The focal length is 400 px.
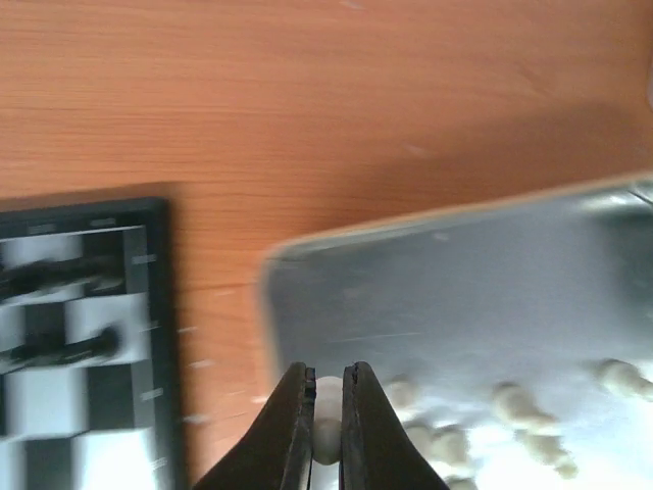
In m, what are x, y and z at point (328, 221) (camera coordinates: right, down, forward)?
(0.001, -0.011, 0.201)

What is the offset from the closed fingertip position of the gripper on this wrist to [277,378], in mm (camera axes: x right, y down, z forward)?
(-19, 17, 50)

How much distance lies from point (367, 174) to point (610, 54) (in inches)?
5.25

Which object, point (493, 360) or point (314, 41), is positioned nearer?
point (493, 360)

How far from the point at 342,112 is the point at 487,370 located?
143mm

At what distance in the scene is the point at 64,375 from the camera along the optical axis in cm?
19.0

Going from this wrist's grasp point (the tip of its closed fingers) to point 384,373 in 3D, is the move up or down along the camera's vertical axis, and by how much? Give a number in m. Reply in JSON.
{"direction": "down", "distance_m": 0.029}

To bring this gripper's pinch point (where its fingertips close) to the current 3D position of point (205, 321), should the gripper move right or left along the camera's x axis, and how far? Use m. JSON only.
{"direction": "left", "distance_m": 0.063}

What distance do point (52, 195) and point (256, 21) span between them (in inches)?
5.69

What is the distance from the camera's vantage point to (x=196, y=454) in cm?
19.6

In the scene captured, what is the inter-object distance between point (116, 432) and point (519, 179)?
228 millimetres

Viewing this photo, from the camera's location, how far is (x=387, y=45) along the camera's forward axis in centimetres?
20.5

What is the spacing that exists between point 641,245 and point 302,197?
6.31 inches

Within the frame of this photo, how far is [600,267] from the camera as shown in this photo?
0.600 ft

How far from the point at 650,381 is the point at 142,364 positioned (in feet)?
0.726

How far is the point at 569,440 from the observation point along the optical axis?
17.9 centimetres

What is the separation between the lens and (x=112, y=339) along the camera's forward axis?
18.7 cm

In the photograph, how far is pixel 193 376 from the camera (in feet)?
0.657

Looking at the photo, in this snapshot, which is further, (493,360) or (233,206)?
(233,206)

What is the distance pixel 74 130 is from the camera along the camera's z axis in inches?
8.51

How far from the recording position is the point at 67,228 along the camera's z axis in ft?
0.643

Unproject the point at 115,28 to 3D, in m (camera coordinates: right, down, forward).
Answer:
(-0.116, -0.119, 0.218)

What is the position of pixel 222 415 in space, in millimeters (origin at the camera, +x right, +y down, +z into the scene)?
(-51, 86, 198)

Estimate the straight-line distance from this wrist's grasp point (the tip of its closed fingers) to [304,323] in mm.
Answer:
98
